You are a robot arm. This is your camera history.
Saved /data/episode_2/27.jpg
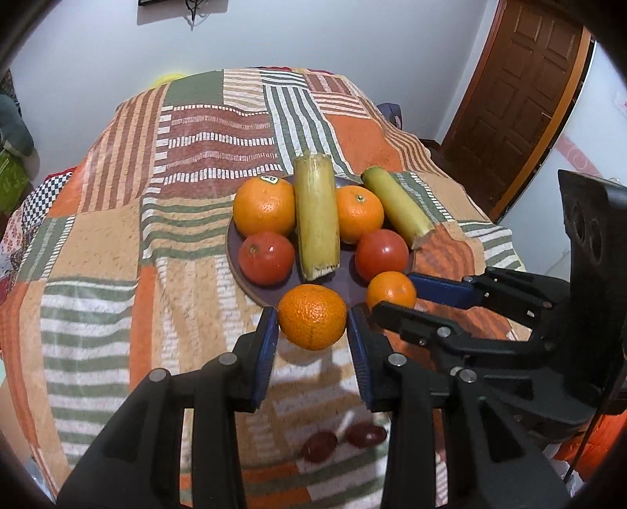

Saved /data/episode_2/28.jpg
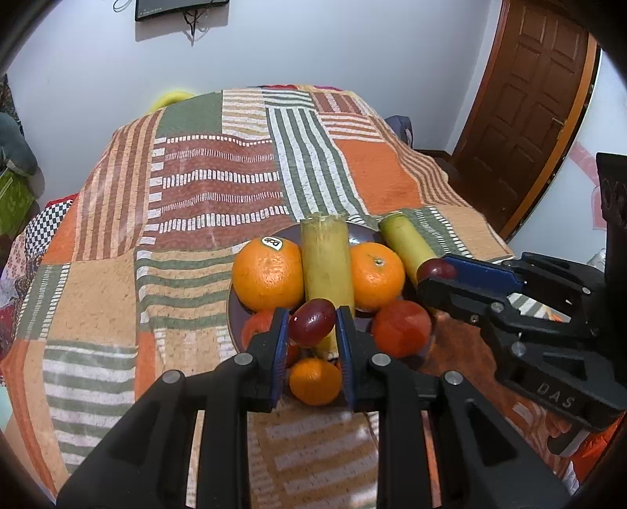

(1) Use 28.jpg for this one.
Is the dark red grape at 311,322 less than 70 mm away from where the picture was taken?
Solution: No
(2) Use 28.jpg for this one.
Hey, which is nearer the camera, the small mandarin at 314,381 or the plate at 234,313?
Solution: The small mandarin
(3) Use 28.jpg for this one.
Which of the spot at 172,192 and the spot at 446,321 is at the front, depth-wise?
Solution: The spot at 446,321
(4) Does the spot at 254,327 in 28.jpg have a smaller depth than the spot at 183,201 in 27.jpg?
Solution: Yes
